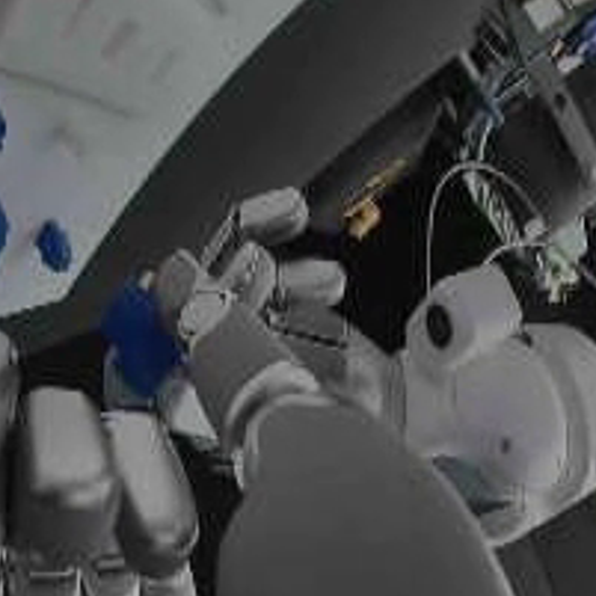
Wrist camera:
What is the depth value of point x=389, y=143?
Roughly 1397 mm

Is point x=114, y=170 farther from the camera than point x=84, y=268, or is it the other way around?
Point x=84, y=268

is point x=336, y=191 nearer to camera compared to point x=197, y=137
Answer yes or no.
No

